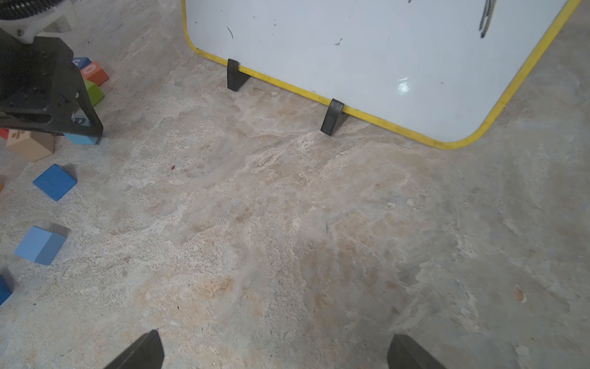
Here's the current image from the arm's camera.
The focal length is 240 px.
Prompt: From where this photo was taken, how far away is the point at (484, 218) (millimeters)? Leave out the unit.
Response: 214

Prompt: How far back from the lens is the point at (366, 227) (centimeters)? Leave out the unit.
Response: 21.5

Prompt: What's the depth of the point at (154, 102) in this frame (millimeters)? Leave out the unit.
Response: 324

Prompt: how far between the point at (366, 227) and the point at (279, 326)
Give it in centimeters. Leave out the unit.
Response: 10.7

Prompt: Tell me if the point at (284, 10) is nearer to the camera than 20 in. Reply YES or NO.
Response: YES

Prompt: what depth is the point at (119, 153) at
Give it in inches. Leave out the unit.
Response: 11.2

